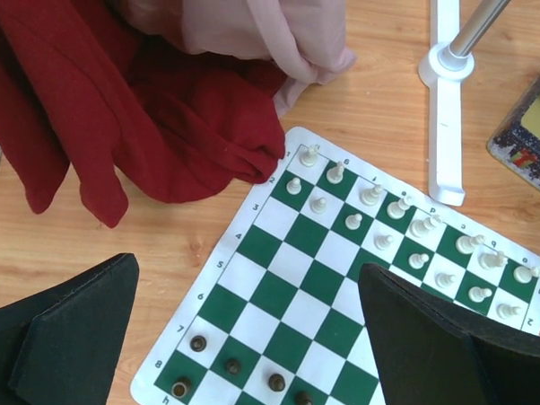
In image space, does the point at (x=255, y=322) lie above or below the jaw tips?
In the picture, the point at (x=255, y=322) is below the jaw tips.

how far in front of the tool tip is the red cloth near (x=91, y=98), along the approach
10.3 centimeters more.

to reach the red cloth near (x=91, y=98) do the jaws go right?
No

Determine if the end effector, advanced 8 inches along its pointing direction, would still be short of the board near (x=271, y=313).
No

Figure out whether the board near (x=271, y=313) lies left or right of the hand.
Confirmed: right.

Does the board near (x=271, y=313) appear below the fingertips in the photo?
Yes.

